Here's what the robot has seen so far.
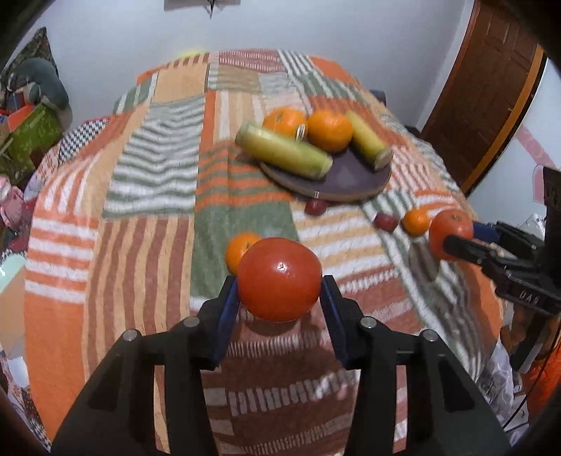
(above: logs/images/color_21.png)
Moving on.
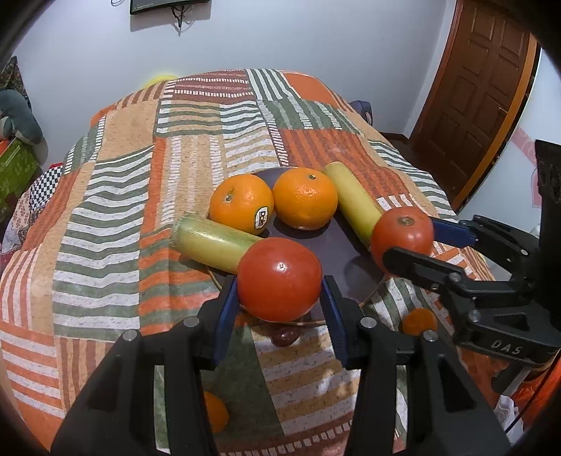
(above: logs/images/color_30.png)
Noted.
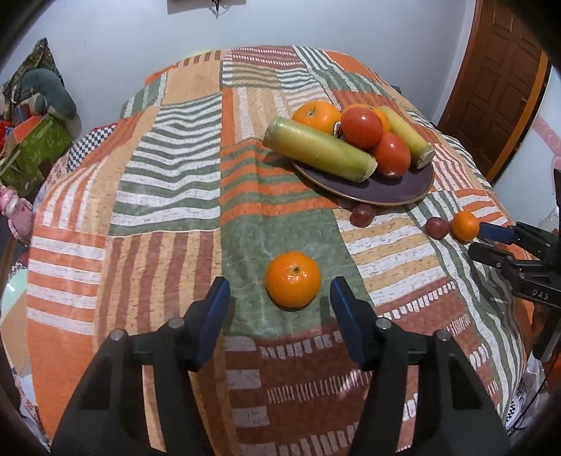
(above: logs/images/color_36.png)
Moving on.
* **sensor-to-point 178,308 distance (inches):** 5
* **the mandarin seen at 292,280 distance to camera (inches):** 5
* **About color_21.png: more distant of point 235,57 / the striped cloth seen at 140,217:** point 235,57
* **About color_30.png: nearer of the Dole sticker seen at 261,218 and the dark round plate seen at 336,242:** Dole sticker
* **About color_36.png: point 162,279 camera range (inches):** 6
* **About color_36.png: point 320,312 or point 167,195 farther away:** point 167,195
